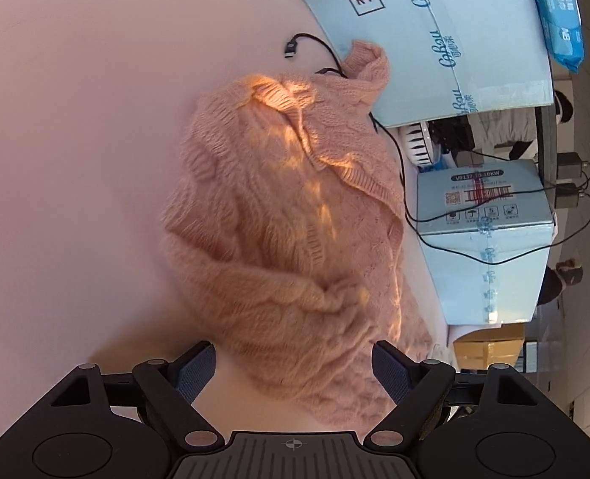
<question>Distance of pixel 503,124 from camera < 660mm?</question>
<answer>No.</answer>
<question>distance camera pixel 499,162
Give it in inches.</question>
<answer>22.0in.</answer>
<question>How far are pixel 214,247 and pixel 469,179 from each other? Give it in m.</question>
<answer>0.598m.</answer>
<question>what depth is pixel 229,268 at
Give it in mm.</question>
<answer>153mm.</answer>
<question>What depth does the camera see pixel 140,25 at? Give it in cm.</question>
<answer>13.0cm.</answer>
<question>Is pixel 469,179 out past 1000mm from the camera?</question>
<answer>No.</answer>
